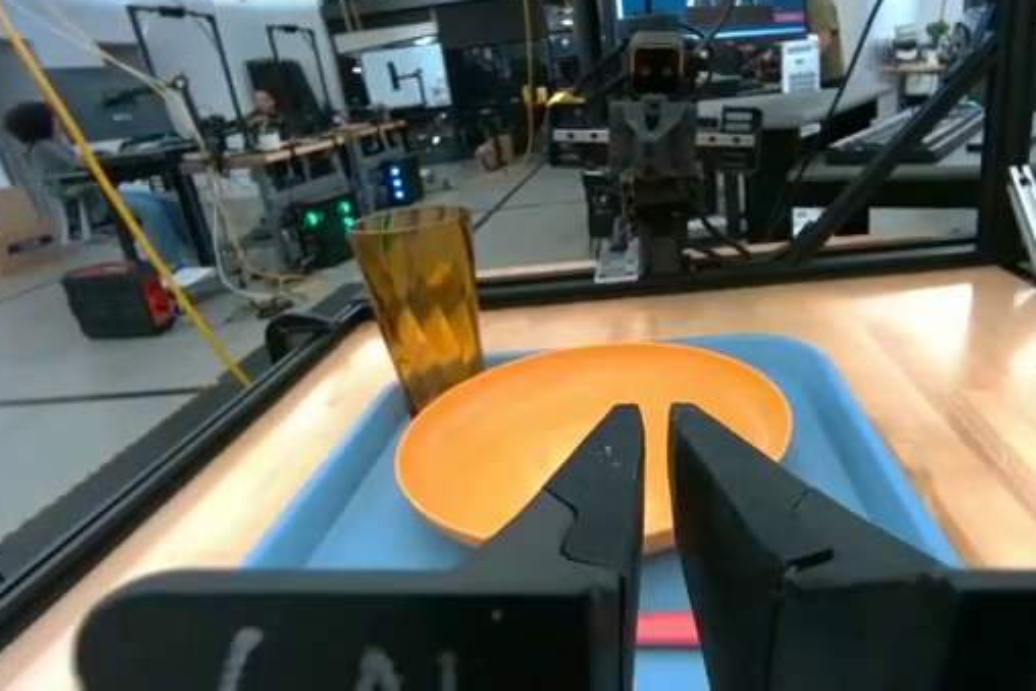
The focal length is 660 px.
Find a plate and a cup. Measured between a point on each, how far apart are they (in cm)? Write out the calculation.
Plate: at (496, 433), depth ≈ 49.2 cm
Cup: at (410, 241), depth ≈ 47.3 cm
Gap in the image plane ≈ 15.2 cm
Depth gap = 49.2 - 47.3 = 1.9 cm
Total distance = sqrt(gap in the image plane^2 + depth gap^2) = sqrt(15.2^2 + 1.9^2) = 15.3 cm
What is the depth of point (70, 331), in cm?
432.1
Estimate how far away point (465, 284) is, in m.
0.51
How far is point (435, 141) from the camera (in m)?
5.82
